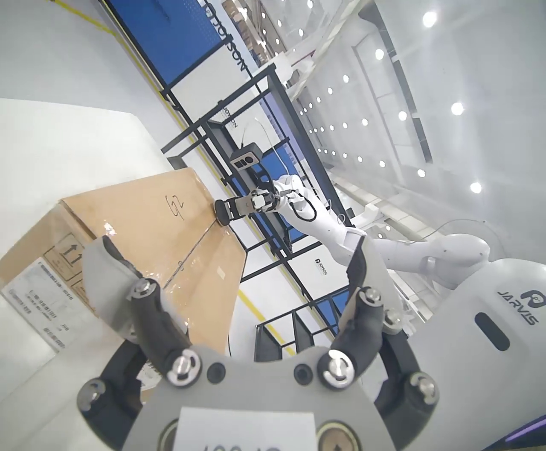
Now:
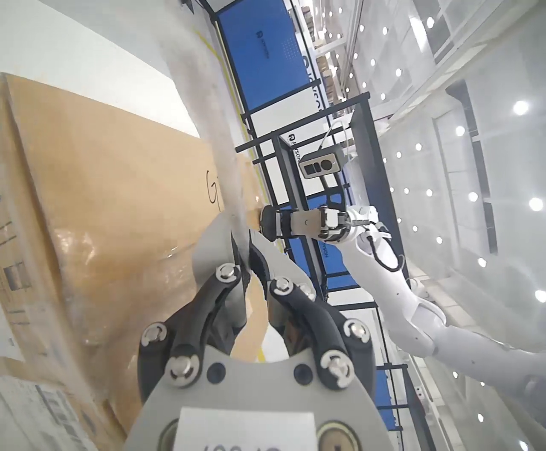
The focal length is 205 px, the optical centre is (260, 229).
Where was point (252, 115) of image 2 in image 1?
[172, 89]
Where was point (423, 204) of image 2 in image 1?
[361, 134]
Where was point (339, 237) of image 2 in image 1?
[273, 207]
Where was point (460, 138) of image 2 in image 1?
[381, 61]
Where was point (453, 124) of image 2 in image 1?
[372, 49]
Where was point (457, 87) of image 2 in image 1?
[369, 9]
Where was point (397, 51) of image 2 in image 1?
out of view
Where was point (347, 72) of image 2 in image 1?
[259, 12]
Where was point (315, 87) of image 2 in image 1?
[229, 44]
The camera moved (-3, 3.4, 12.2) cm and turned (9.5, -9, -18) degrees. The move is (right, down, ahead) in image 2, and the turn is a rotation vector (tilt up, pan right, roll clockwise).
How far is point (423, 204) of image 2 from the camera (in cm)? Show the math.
In image 1: (361, 134)
Lens distortion: too large to triangulate
Depth ≈ 498.0 cm
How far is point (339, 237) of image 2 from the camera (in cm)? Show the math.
In image 1: (273, 207)
Lens distortion: small
Corrected for the turn = (273, 207) rotated by (-9.5, 9, 18) degrees = (306, 251)
Parallax in x = 306 - 339 = -33 px
Pixels from centre = 306 - 260 = 46 px
Depth = (focal length × move right - pixels from centre × move ahead) / parallax = (205 × (-3) - 46 × 12.2) / (-33) = (-615 - 561.2) / (-33) = -1176.2 / (-33) = 35.6 cm
